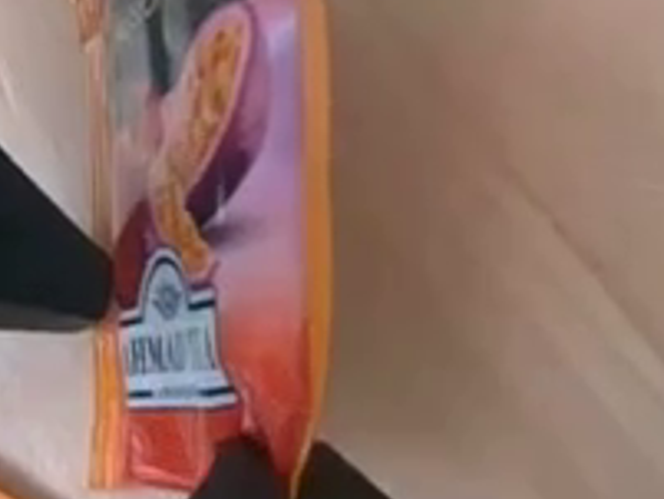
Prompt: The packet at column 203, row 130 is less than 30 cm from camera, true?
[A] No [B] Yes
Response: B

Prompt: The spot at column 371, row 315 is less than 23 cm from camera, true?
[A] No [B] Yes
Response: B

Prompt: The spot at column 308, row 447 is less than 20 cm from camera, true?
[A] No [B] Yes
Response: B

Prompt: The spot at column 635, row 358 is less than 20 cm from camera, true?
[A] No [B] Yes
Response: B

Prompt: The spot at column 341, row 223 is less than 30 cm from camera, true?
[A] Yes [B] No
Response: A

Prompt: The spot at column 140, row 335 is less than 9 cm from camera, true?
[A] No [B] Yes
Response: A

